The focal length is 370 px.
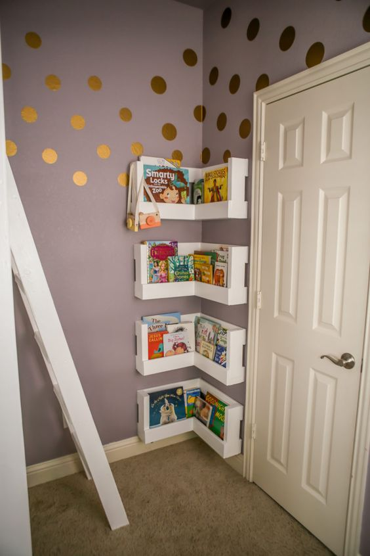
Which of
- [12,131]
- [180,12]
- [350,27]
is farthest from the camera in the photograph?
[180,12]

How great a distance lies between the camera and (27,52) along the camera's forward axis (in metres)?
1.85

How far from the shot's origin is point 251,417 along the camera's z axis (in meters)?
2.13

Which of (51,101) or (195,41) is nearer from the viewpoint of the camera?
(51,101)

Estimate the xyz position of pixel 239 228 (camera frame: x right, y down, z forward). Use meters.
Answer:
(0.32, -0.29, 2.12)

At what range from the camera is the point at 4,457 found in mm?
1101

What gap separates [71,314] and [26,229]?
780 mm

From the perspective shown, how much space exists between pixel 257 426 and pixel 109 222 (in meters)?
1.46

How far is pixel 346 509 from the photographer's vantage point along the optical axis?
162 cm

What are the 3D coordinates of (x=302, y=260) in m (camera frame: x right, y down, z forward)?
(0.56, -0.08, 1.75)

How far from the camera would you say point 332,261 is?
1600mm

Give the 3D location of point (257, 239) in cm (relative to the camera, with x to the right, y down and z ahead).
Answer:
(39, -21, 199)

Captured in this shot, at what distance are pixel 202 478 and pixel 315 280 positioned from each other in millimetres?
1400

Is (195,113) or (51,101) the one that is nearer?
(51,101)

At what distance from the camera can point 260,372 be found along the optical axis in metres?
2.07

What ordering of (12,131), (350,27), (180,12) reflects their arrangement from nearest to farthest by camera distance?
(350,27) < (12,131) < (180,12)

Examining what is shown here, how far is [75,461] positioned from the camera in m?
2.25

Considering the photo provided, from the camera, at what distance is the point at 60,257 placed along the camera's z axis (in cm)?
206

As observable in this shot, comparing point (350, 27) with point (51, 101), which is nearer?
point (350, 27)

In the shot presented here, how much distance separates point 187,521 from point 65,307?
1308 millimetres

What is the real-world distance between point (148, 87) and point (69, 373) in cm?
168

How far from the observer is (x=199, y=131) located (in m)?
2.39

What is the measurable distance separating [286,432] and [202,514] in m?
0.62
